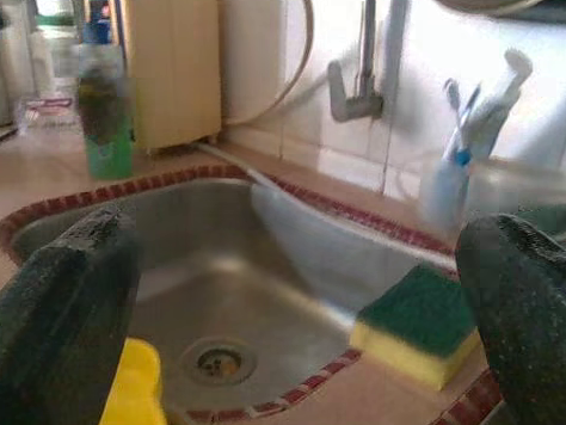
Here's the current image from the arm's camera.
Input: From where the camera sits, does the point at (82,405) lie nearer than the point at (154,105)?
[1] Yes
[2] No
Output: 1
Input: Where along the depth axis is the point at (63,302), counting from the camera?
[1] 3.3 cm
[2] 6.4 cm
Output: 2
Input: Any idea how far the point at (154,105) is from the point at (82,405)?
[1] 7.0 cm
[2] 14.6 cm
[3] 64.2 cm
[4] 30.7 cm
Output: 3
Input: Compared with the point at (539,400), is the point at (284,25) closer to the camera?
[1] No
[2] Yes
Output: 1
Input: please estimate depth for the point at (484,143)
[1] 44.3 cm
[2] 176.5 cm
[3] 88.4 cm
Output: 1
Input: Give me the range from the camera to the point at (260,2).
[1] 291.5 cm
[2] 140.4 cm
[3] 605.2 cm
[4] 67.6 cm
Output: 4
